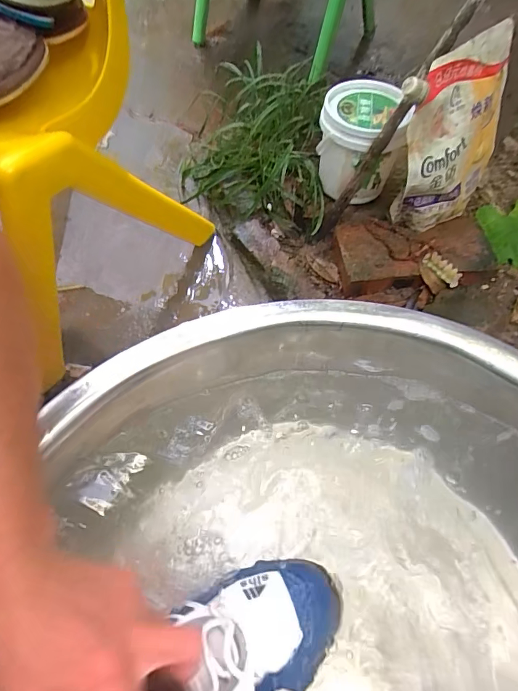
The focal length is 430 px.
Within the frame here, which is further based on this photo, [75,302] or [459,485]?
[75,302]

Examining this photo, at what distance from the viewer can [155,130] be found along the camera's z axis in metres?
0.82

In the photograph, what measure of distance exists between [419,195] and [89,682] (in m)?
0.60

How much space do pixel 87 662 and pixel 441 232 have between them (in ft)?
2.12

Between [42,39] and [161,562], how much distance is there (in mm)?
460

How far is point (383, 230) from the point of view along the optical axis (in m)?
0.64

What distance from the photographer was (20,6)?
13.09 inches

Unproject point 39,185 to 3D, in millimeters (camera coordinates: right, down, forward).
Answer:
(-195, -142, 379)

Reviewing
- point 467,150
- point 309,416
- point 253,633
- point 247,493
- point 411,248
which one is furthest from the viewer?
point 411,248

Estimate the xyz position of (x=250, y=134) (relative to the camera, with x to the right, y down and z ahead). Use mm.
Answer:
(-14, -319, 650)

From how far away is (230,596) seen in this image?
1.209 feet

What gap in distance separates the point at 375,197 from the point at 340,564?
20.25 inches

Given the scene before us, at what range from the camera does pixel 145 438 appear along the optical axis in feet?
1.36

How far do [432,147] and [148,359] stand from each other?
424 millimetres

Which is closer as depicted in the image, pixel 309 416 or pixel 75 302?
pixel 309 416

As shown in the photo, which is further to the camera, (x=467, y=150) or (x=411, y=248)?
(x=411, y=248)

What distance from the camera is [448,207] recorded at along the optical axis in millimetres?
608

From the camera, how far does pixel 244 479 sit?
1.358ft

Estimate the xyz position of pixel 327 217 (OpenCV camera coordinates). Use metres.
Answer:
(0.103, -0.193, 0.645)

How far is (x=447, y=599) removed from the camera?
37.4cm

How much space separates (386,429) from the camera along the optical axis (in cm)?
44.7

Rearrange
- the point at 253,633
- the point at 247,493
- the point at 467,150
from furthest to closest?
the point at 467,150, the point at 247,493, the point at 253,633

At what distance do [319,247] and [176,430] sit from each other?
14.55 inches
